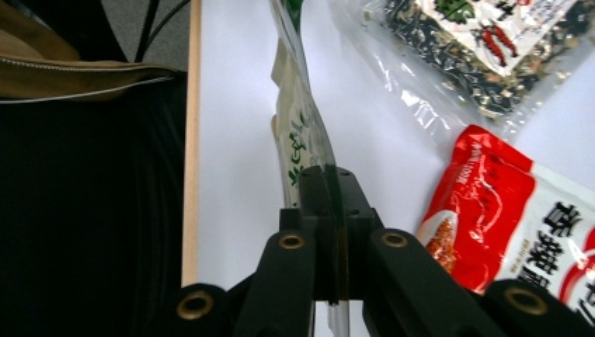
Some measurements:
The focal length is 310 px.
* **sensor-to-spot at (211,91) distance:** 26.1 cm
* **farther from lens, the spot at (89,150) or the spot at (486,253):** The spot at (89,150)
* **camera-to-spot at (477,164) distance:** 22.2 cm
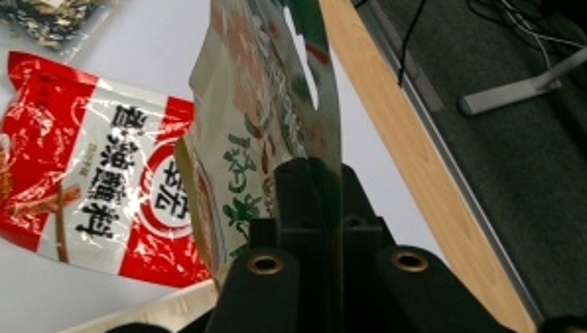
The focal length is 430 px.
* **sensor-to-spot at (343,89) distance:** 44.8 cm
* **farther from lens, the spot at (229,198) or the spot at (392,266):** The spot at (229,198)
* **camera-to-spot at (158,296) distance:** 31.5 cm
